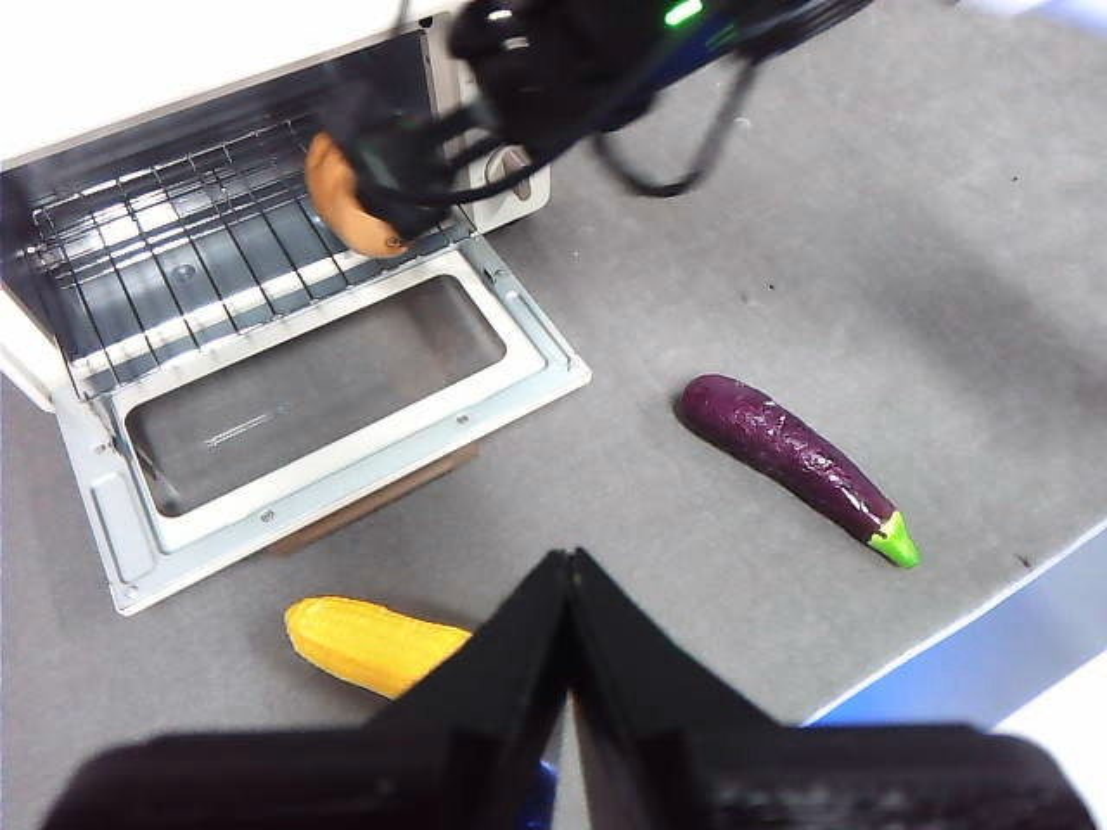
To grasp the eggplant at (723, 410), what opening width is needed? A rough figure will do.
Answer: Approximately 4cm
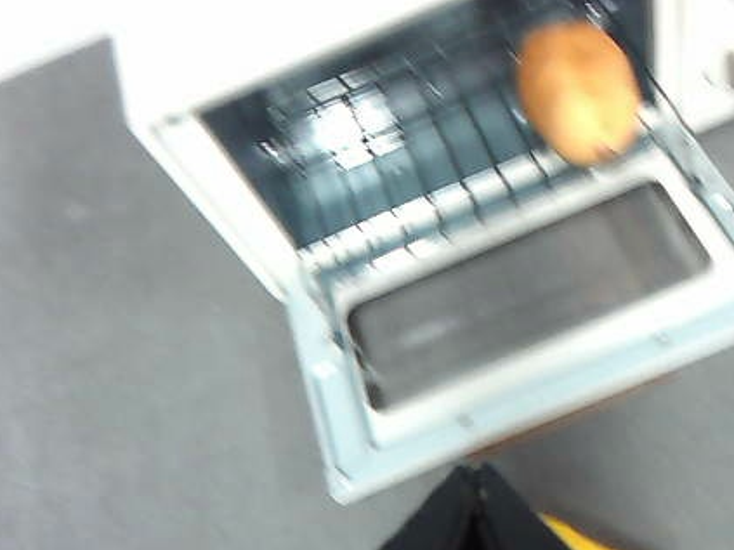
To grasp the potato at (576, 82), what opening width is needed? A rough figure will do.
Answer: Approximately 7cm
